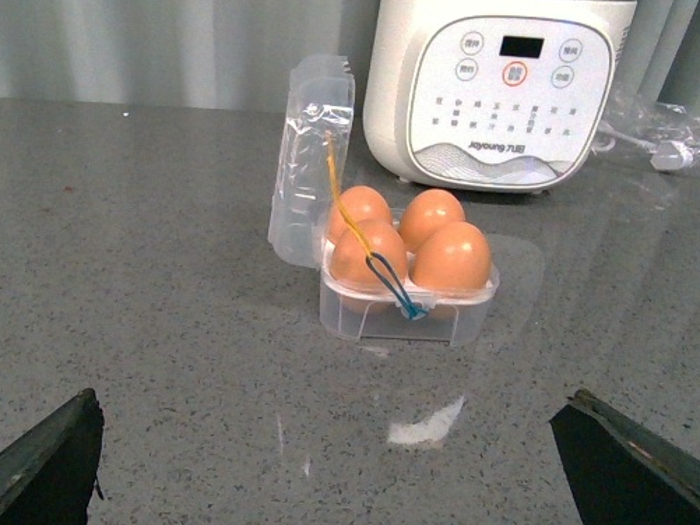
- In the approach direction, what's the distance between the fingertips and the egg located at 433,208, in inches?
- Approx. 9.5 inches.
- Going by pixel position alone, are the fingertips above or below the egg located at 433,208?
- Below.
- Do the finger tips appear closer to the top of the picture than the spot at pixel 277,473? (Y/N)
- Y.
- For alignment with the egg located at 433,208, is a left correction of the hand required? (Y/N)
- N
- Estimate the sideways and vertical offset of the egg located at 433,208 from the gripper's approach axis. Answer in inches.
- 3.4 inches right and 2.2 inches down.
